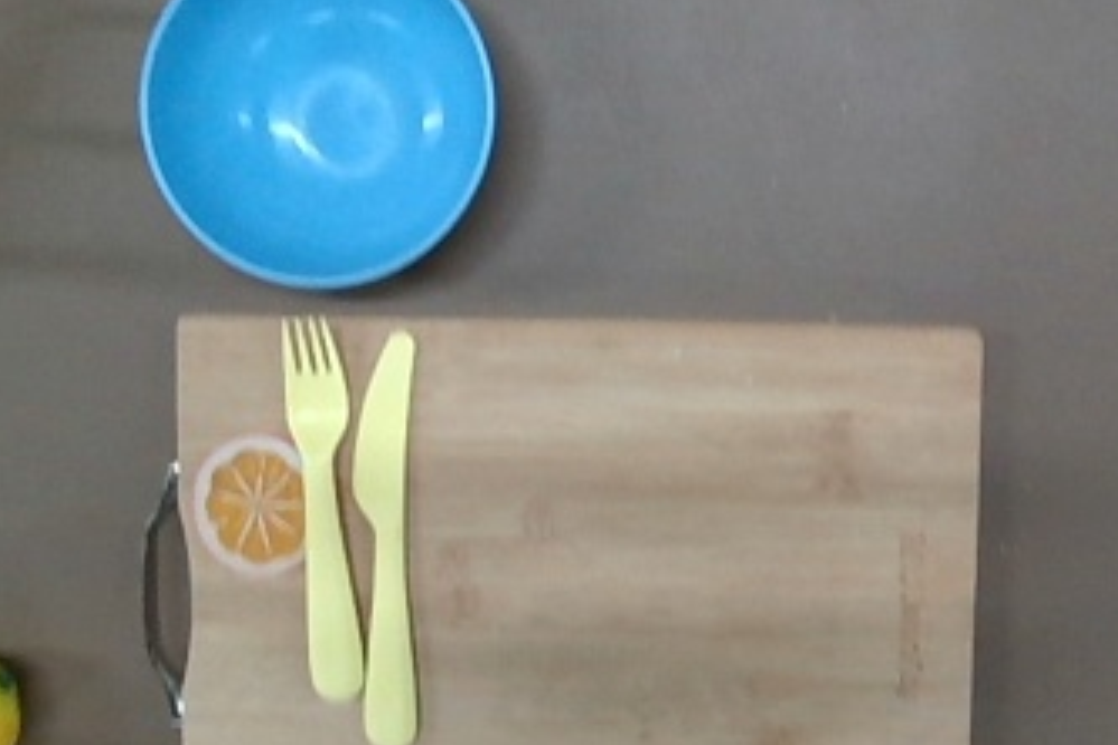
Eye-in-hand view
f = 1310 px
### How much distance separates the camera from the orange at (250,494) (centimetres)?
53.3 cm, roughly.

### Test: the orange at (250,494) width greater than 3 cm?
Yep

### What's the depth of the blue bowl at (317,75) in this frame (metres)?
Its depth is about 0.524 m.

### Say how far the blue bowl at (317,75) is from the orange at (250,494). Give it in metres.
It's about 0.173 m.

